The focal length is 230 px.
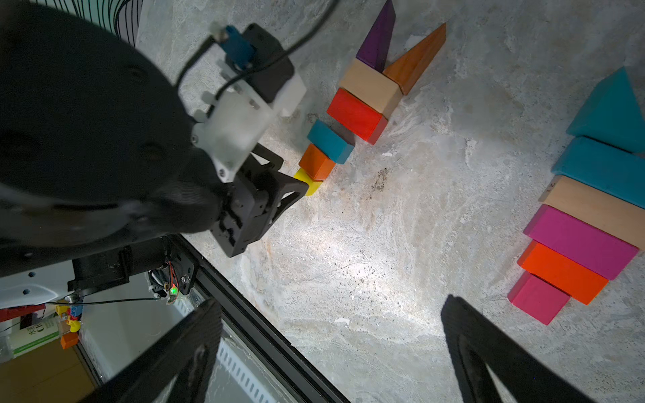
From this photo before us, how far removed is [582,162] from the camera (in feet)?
0.580

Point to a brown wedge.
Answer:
(417, 57)

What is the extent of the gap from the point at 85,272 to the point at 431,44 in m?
0.541

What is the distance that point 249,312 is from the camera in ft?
1.146

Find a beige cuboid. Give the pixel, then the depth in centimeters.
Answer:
[372, 88], 23.5 centimeters

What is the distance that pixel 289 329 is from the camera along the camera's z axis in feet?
1.043

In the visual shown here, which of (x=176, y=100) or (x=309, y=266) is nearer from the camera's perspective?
(x=176, y=100)

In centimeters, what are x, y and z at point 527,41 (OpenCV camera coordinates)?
(17.8, -13.1, 20.2)

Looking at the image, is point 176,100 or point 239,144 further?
point 239,144

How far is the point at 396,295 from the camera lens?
25.5cm

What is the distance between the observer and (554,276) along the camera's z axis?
190 millimetres

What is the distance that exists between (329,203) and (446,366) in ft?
0.674

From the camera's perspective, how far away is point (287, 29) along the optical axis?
12.15 inches

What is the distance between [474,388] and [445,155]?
7.70 inches

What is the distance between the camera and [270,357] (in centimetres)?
34.2

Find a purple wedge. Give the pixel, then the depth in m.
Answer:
[378, 34], 0.237 m

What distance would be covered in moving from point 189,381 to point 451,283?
23.2cm

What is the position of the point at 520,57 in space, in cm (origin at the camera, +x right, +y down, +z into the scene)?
(17.3, -11.9, 20.4)

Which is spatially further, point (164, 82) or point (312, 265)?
point (312, 265)

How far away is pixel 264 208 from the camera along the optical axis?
0.203m
